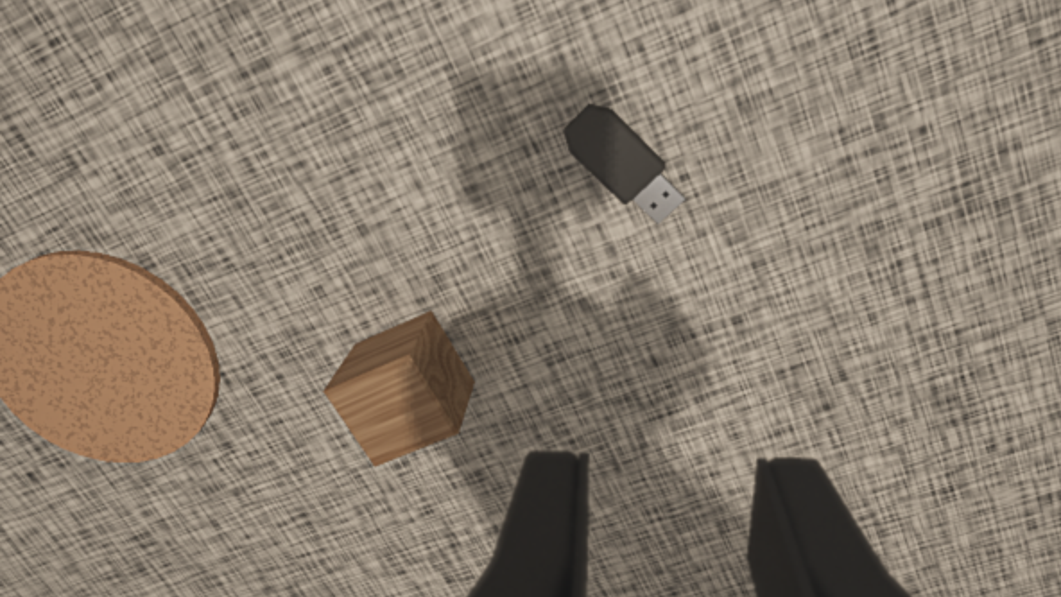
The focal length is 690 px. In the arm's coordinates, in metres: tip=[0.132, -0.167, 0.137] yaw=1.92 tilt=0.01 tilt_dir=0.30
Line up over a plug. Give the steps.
Plug: at (621, 162)
Spot straight below the gripper: (630, 199)
Error right in the image ≈ -0.003 m
Error up in the image ≈ 0.012 m
Image right, in the arm's axes = (cos(yaw), sin(yaw)) = (cos(1.92), sin(1.92)) = (-0.342, 0.940)
Image up, in the arm's axes = (-sin(yaw), cos(yaw)) = (-0.940, -0.342)
Move = error right * image right + error up * image up = -0.003 * (-0.342, 0.940) + 0.012 * (-0.940, -0.342) = (-0.010, -0.007) m
Target = tip + move = (0.132, -0.167) + (-0.010, -0.007) = (0.122, -0.174) m
Distance to move = sqrt((-0.010)^2 + (-0.007)^2) = 0.012 m
Lined up already (within 0.02 m)? 0.012 < 0.02, so yes
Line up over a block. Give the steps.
Block: at (402, 389)
Spot straight below the gripper: (630, 199)
Error right in the image ≈ -0.069 m
Error up in the image ≈ -0.056 m
Image right, in the arm's axes = (cos(yaw), sin(yaw)) = (cos(1.92), sin(1.92)) = (-0.342, 0.940)
Image up, in the arm's axes = (-sin(yaw), cos(yaw)) = (-0.940, -0.342)
Move = error right * image right + error up * image up = -0.069 * (-0.342, 0.940) + (-0.056) * (-0.940, -0.342) = (0.076, -0.046) m
Target = tip + move = (0.132, -0.167) + (0.076, -0.046) = (0.208, -0.213) m
Distance to move = sqrt(0.076^2 + (-0.046)^2) = 0.089 m
Lined up already (within 0.02 m)? 0.089 >= 0.02, so no
